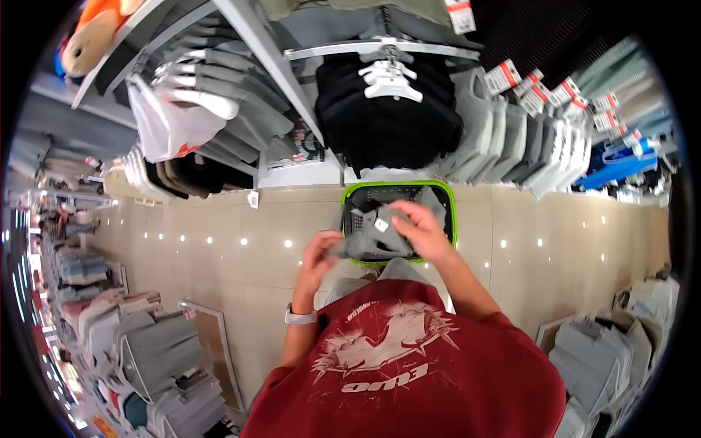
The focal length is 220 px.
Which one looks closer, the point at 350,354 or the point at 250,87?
the point at 350,354

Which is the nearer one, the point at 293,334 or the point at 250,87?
the point at 293,334

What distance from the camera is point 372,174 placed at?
1.31m

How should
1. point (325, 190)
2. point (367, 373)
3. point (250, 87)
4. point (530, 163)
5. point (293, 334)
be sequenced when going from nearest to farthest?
point (367, 373) → point (293, 334) → point (250, 87) → point (530, 163) → point (325, 190)

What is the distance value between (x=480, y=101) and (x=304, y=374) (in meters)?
0.85

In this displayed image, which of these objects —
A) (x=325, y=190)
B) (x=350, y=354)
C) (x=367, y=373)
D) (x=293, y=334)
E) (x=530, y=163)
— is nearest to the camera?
(x=367, y=373)

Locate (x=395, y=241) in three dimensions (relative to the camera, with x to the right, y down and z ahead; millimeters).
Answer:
(72, 27, 331)

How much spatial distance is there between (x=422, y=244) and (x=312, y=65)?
35.84 inches

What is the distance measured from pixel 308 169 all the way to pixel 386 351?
51.38 inches

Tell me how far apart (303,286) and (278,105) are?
1.968 ft

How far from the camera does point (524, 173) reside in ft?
2.18

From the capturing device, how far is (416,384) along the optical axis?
209 mm

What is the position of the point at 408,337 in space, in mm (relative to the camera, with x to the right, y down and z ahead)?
(90, 170, 292)

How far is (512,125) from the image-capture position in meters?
0.54

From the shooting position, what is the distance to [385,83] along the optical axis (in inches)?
19.81

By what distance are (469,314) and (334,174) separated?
1.22m

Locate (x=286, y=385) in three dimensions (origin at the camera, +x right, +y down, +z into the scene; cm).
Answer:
(-8.9, 23.5, 25.2)

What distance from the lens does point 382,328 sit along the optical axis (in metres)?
0.34

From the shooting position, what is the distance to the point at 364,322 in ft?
1.25

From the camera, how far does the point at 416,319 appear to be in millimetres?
315

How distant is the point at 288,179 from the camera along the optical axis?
148.8 centimetres

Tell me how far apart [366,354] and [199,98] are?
65.1 centimetres

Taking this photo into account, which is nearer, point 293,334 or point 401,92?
point 293,334
